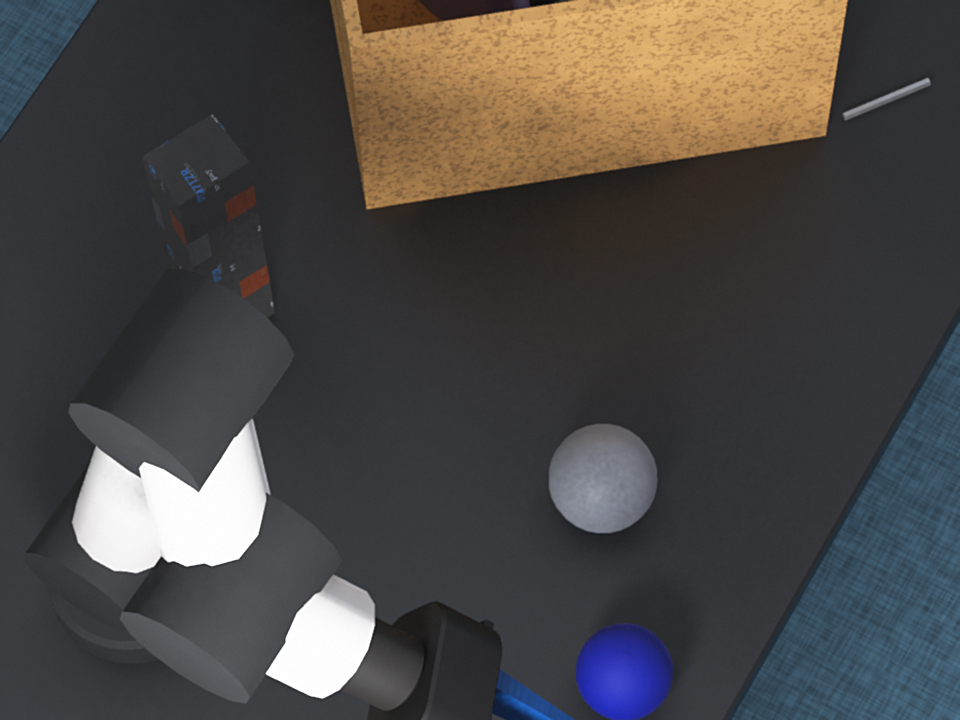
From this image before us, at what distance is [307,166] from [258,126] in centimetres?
4.3

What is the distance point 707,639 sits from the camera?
2.233 metres

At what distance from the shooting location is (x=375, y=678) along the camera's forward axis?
1896 mm

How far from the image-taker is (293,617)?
6.086 ft

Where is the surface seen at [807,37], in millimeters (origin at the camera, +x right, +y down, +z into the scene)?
(200, -197, 2232)

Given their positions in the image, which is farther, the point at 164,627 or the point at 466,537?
the point at 466,537

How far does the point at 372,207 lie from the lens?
234.8cm

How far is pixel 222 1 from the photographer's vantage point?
2.409 m

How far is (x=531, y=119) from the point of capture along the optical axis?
2271mm

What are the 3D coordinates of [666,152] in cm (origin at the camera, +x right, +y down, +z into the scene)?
(11.9, -13.3, 234.7)

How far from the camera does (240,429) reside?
182.9cm

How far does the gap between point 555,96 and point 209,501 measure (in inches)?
20.19

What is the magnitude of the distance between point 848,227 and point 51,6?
40.61 inches

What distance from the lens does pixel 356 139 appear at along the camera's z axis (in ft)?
7.620

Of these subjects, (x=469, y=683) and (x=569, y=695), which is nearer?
(x=469, y=683)

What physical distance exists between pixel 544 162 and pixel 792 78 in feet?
0.554

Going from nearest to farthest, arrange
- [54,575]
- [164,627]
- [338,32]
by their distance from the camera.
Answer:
[164,627]
[54,575]
[338,32]
